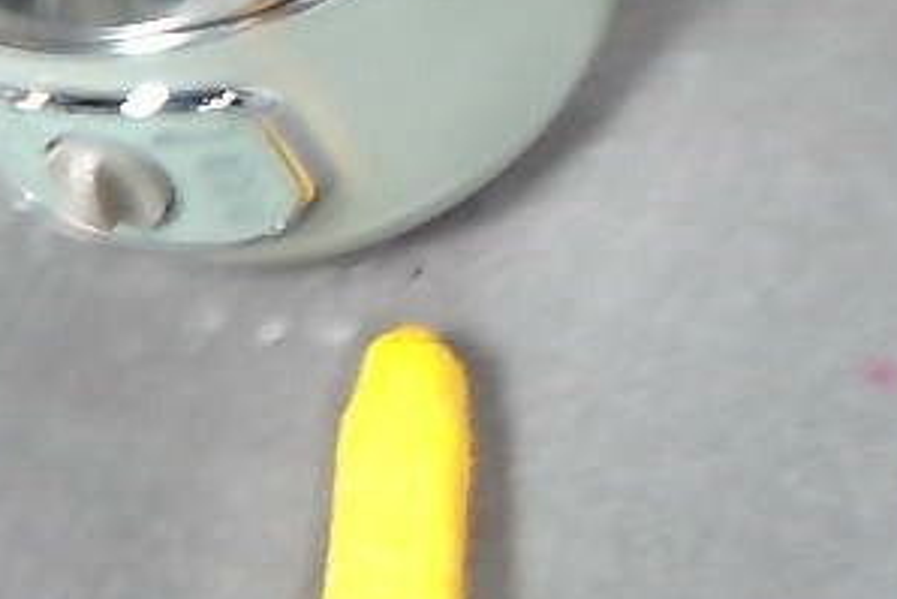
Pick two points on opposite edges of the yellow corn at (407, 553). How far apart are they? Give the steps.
True size ≈ 3.8 cm
Endpoints: (329, 545), (463, 560)
Size in the image = sqrt((463 - 329)^2 + (560 - 545)^2) = 135 px
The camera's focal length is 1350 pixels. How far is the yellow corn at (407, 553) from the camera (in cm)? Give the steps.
Distance from the camera = focal length * true size / size in the image = 1350 * 3.8 / 135 = 38.0 cm
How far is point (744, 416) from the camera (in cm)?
41.9
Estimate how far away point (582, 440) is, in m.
0.426
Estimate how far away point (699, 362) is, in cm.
43.1
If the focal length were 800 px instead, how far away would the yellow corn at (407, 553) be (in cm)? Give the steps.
Distance from the camera = focal length * true size / size in the image = 800 * 3.8 / 135 = 22.5 cm
